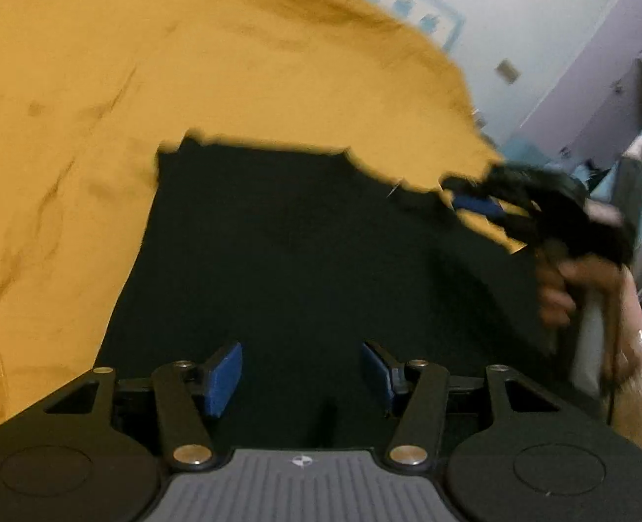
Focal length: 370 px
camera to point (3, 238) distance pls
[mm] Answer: 159 mm
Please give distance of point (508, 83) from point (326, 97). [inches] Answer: 73.3 in
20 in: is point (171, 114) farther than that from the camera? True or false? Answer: false
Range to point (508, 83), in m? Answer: 1.898 m
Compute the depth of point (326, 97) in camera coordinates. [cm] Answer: 65.2 cm
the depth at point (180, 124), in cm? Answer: 34.3 cm
